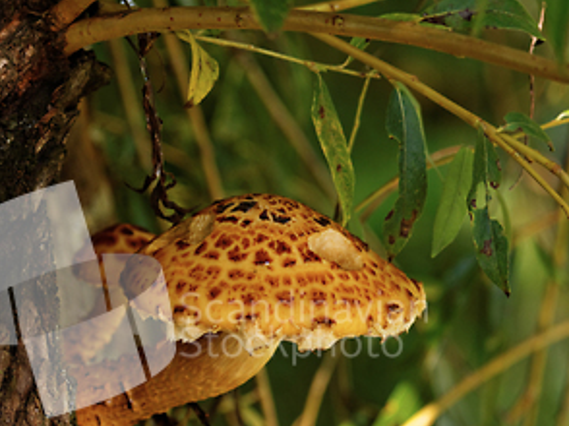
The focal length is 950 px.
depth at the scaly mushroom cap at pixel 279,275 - 40.2 centimeters
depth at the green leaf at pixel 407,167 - 39.4 centimeters
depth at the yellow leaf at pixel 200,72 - 40.6 centimeters
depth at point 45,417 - 41.6 centimeters
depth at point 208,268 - 40.7 centimeters
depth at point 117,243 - 48.3 centimeters
